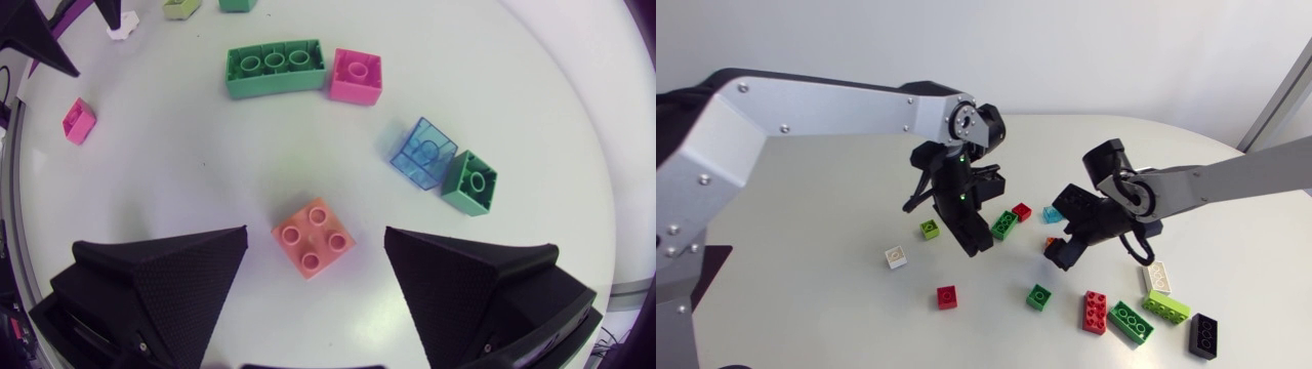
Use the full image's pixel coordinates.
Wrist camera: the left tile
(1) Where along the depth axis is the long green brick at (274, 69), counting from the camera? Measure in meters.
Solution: Approximately 0.137m
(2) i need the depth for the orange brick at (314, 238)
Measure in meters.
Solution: Approximately 0.109m
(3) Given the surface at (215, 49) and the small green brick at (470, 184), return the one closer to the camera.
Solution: The small green brick at (470, 184)
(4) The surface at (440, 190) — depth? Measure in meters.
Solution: Approximately 0.143m
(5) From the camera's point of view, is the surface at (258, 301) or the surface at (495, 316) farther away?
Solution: The surface at (258, 301)
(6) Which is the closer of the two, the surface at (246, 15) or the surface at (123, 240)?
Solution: The surface at (123, 240)
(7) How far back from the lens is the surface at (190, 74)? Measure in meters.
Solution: Approximately 0.154m
